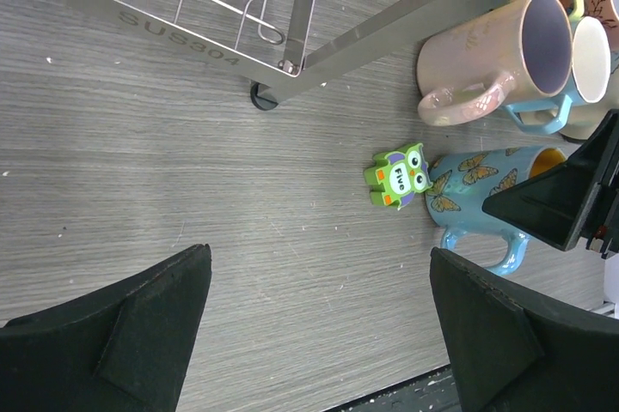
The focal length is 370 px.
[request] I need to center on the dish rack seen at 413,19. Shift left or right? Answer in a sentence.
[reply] The lateral correction needed for the dish rack seen at 413,19 is to the right.
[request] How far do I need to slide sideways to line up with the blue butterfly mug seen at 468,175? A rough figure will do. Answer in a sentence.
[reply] The horizontal offset in the image from the tool tip to the blue butterfly mug seen at 468,175 is 14cm right.
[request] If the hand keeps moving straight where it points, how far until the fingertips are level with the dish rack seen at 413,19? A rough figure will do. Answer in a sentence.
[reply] In the gripper's forward direction, the gap from the tips to the dish rack seen at 413,19 measures 8cm.
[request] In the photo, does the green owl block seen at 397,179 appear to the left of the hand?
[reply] No.
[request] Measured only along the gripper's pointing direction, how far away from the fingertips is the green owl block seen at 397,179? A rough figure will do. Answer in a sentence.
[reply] The along-axis distance from the fingertips to the green owl block seen at 397,179 works out to 17cm.
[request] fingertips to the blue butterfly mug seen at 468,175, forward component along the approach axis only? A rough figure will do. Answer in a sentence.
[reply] Along where the gripper points, the separation between its tips and the blue butterfly mug seen at 468,175 is 17cm.
